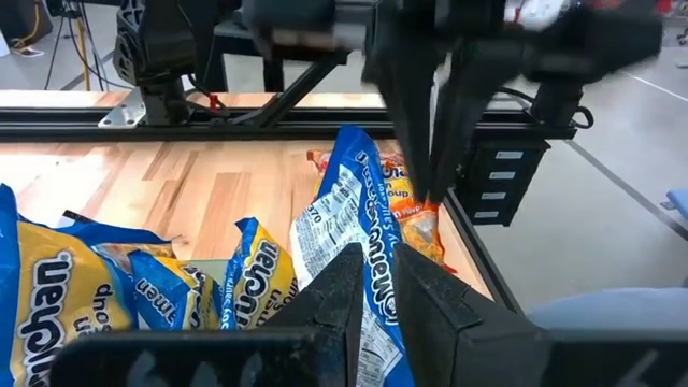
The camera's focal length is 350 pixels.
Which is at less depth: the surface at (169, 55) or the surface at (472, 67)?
surface at (472, 67)
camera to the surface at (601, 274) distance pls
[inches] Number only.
55.1
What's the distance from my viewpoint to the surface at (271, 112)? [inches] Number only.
19.1
